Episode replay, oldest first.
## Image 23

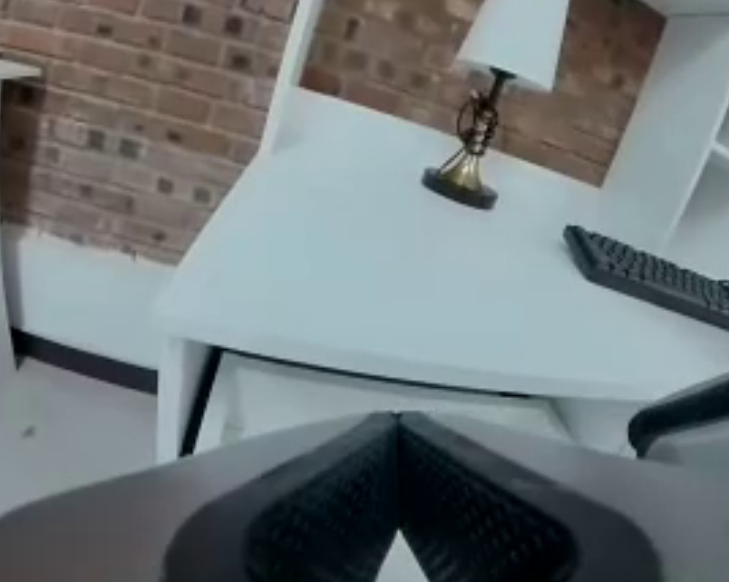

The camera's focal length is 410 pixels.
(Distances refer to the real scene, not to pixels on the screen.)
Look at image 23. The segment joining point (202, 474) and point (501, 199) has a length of 0.75 m.
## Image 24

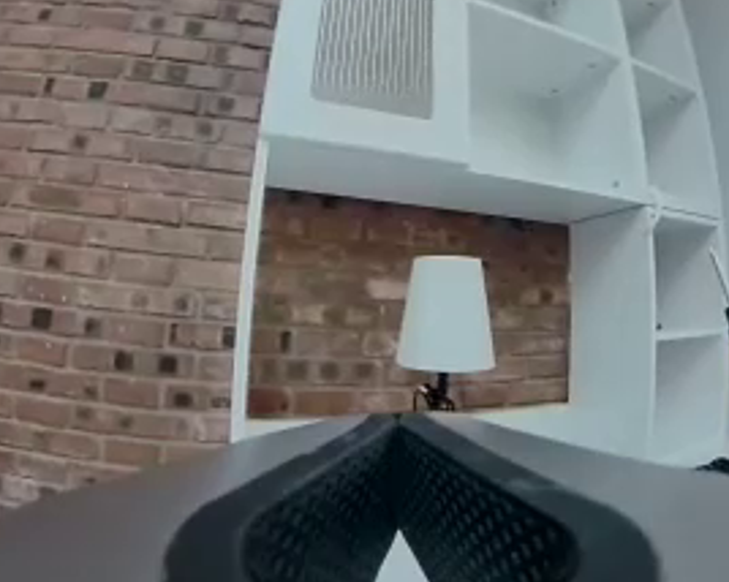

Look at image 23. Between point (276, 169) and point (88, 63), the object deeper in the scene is point (88, 63).
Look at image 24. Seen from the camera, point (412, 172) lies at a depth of 0.61 m.
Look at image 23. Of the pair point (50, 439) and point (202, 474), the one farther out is point (50, 439).
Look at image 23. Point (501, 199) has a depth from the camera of 0.74 m.
